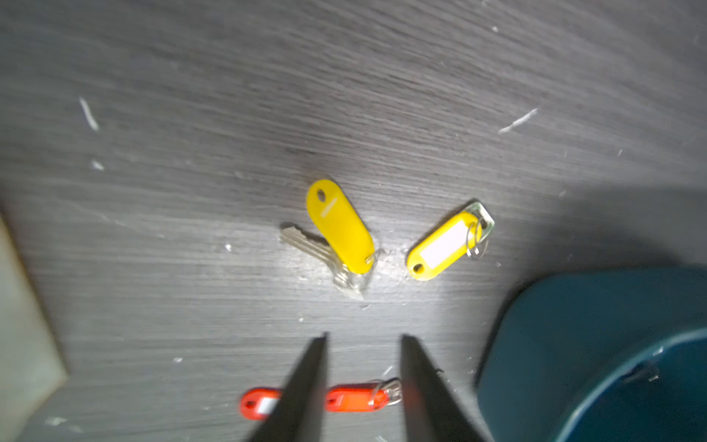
The end effector reaches the yellow-tagged key @ 332,214 with its fingertips after moving 13 millimeters to the left, 33 millimeters up and 46 millimeters forward.
